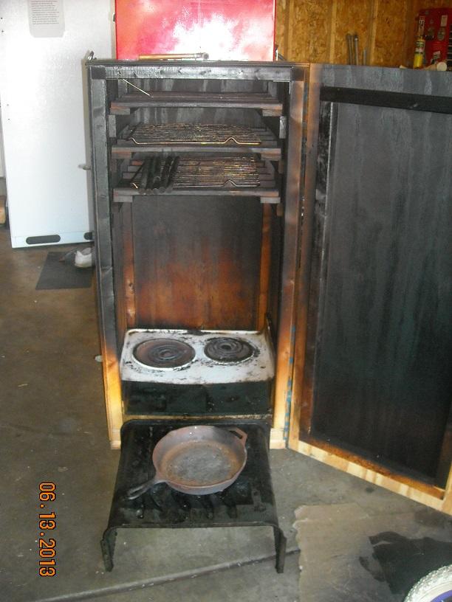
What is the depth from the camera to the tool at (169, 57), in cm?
190.4
